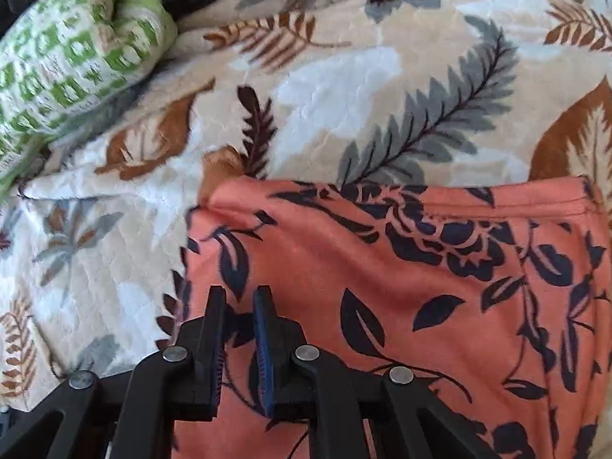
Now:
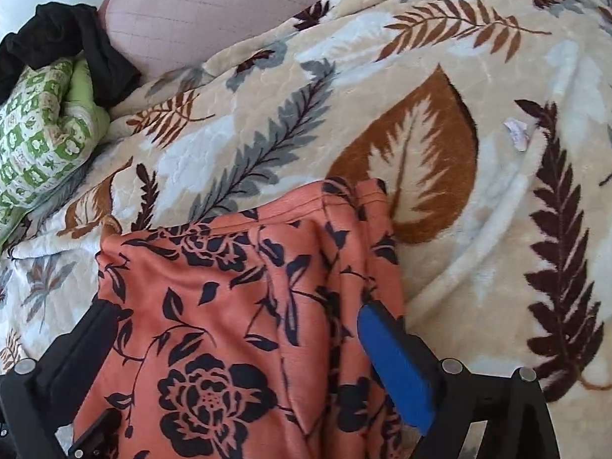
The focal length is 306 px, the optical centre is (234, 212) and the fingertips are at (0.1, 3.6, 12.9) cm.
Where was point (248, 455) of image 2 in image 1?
out of view
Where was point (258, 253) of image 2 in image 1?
[521, 260]
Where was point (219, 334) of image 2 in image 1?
[472, 380]
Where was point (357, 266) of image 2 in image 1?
[608, 292]
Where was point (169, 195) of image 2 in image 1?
[297, 134]
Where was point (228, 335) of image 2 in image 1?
[484, 381]
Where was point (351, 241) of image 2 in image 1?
[606, 261]
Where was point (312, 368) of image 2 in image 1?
[577, 414]
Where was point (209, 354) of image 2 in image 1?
[457, 414]
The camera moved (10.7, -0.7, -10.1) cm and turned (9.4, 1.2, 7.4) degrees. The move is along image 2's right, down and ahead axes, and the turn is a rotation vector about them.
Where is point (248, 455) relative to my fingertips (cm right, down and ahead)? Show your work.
Same point in image 1: out of view, so can't triangulate
Depth by eye ≈ 11.0 cm
Right of the camera ≈ 0.7 cm
Down from the camera ≈ 11.4 cm
Offset = (right, down, depth) - fingertips = (0.7, 11.4, 11.0) - (0.1, 3.6, 12.9) = (0.6, 7.8, -1.9) cm
Would closing now pinch that exact spot? no
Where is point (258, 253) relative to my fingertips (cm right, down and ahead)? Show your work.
Same point in image 1: (521, 260)
Lens distortion: too large to triangulate
Depth by eye ≈ 18.5 cm
Right of the camera = (x - centre x) * depth / focal length = (258 - 234) * 18.5 / 306 = 1.5 cm
Down from the camera = (y - centre y) * depth / focal length = (253 - 212) * 18.5 / 306 = 2.5 cm
Offset = (right, down, depth) - fingertips = (1.5, 2.5, 18.5) - (0.1, 3.6, 12.9) = (1.4, -1.1, 5.6) cm
Would closing now pinch that exact spot? no
